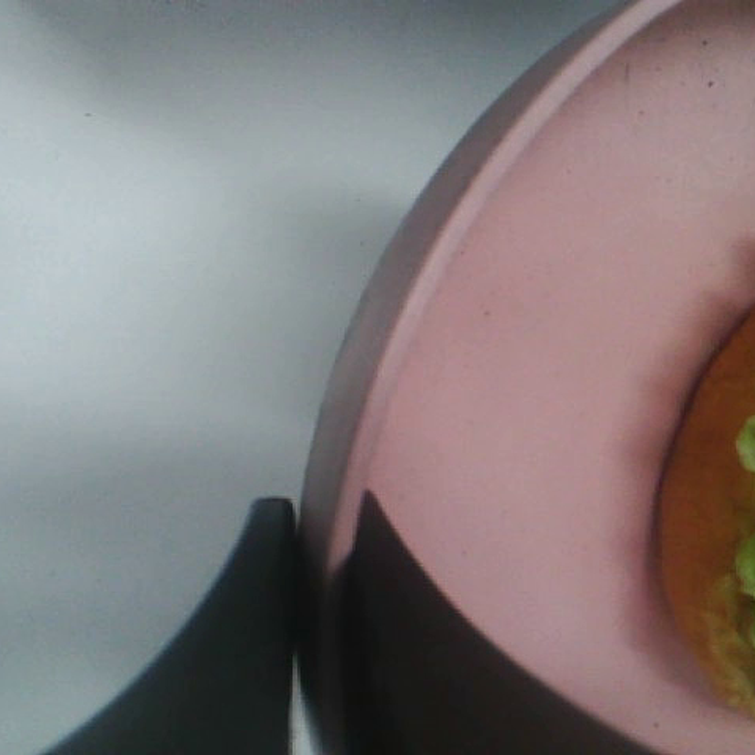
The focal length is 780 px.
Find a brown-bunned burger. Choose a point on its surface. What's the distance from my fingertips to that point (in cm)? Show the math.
Where the fingertips would meet: at (299, 553), depth ≈ 12.0 cm
Brown-bunned burger: at (732, 472), depth ≈ 13.5 cm
Forward = object depth − fingertip depth = 13.5 − 12.0 = 1.5 cm
Right of the fingertips ≈ 7.3 cm
Down from the fingertips ≈ -1.0 cm
Straight-line distance = √(forward² + right² + down²) = √(1.5² + 7.3² + (-1.0)²) = 7.5 cm
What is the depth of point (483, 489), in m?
0.129
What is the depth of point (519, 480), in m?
0.132
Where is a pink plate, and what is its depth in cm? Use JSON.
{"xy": [554, 294], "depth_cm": 12.9}
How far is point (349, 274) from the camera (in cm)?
29.8
